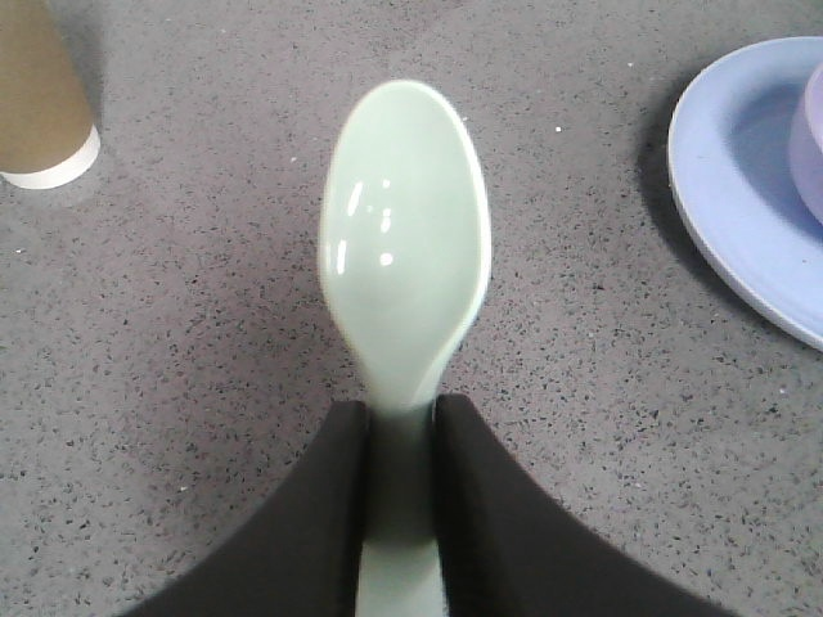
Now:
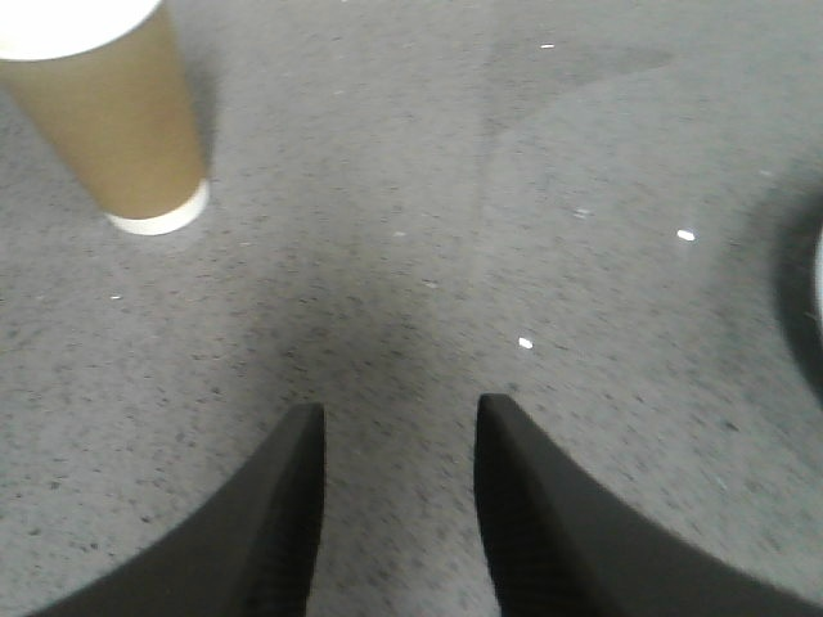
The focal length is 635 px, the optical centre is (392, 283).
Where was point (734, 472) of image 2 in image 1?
[604, 327]
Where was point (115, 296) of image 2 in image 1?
[17, 250]
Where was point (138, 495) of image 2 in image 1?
[63, 421]
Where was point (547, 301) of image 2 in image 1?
hidden
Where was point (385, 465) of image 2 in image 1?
[292, 365]
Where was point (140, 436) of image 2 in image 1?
[59, 370]
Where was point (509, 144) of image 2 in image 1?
[392, 64]
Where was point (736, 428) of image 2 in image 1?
[603, 289]
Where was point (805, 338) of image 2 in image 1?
[666, 206]
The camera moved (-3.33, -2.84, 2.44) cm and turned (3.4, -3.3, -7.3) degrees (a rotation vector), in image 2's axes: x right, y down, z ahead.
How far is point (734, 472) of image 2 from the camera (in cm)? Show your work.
Match in image 1: (604, 327)
Lens distortion: small
With the camera's turn undone = (604, 327) rotated by (-3.4, 3.3, 7.3) degrees = (637, 396)
Shift in x = 637 - 734 = -97 px
Pixels from centre = 637 - 392 = 245 px
Depth = (focal length · move right - pixels from centre · move ahead) / shift = (635 · (-3.33) - 245 · 2.44) / (-97) = (-2114.55 - 597.8) / (-97) = -2712.35 / (-97) = 28.0 cm
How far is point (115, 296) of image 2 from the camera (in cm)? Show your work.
Match in image 1: (17, 250)
Lens distortion: small
With the camera's turn undone = (17, 250) rotated by (-3.4, 3.3, 7.3) degrees = (70, 245)
Shift in y = 245 - 296 = -51 px
Pixels from centre = 245 - 283 = -38 px
Depth = (focal length · move down - pixels from centre · move ahead) / shift = (635 · (-2.84) - (-38) · 2.44) / (-51) = (-1803.4 - (-92.72)) / (-51) = -1710.68 / (-51) = 33.5 cm
